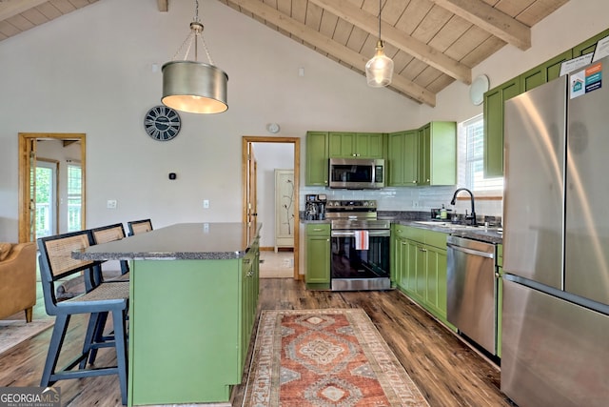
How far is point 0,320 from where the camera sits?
2746mm

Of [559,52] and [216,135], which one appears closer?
[559,52]

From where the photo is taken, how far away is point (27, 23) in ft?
13.1

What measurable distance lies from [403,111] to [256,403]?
13.9 ft

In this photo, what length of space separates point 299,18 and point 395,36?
1395 millimetres

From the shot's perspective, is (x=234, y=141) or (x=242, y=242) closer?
(x=242, y=242)

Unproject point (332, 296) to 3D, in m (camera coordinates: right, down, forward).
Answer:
(0.34, 1.13, 3.58)

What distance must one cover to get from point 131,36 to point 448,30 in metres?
4.14

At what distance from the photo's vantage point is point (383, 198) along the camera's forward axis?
4500 millimetres

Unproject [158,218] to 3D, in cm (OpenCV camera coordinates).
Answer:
(-211, 22, 428)

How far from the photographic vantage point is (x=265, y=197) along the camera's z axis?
677 centimetres

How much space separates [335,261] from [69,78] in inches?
175

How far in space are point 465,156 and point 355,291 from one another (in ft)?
7.08

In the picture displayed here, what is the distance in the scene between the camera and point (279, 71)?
4.37 meters

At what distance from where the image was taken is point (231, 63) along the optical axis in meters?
4.31

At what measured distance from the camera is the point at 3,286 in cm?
241

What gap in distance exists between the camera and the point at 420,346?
2352 mm

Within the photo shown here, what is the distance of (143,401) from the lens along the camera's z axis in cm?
159

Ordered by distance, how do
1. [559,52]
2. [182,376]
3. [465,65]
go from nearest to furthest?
[182,376] → [559,52] → [465,65]

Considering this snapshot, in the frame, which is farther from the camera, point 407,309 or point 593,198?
point 407,309

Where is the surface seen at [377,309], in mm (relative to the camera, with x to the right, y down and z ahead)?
(776, 1126, 3160)

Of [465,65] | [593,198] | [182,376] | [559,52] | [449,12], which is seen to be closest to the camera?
[593,198]

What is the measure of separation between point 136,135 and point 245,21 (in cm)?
228
